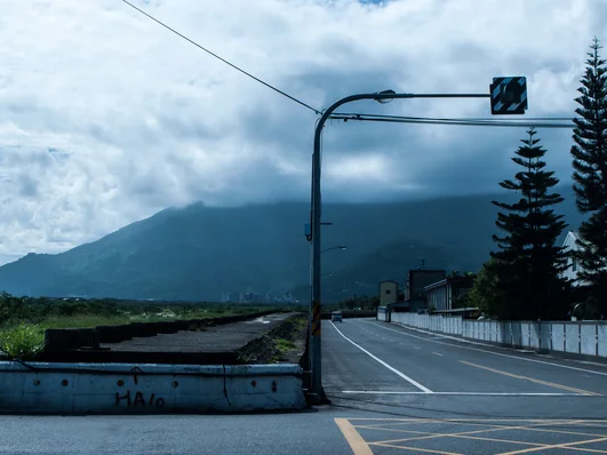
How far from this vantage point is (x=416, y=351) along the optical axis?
38995mm

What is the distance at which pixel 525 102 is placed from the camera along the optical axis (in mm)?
15521

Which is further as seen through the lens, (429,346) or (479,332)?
(479,332)

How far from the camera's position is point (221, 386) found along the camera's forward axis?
523 inches

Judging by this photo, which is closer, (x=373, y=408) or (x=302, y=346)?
(x=373, y=408)

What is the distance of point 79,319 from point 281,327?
1742 centimetres

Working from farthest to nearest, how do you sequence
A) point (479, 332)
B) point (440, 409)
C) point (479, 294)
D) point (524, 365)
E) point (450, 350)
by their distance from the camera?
point (479, 294), point (479, 332), point (450, 350), point (524, 365), point (440, 409)

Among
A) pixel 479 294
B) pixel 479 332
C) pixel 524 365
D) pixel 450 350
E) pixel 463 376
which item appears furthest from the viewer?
pixel 479 294

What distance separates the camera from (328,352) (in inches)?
1454

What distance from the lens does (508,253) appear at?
64734 mm

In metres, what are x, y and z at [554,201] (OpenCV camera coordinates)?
(21.00, -2.15, 64.05)

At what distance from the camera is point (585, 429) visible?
11.4 metres

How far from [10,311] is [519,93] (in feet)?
106

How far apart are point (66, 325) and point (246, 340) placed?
6.07m

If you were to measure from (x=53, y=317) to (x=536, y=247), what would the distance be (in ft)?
142

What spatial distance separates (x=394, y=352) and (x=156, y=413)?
25.7 metres

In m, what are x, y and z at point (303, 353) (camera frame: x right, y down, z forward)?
(0.00, 4.29, 25.97)

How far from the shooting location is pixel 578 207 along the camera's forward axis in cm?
5993

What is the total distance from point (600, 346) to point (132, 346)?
809 inches

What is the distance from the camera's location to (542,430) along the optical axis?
36.8ft

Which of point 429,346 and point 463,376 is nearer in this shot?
point 463,376

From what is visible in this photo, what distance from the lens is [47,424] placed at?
11.0 m

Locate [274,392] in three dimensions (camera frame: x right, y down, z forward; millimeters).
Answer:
(-513, 2964, 13714)
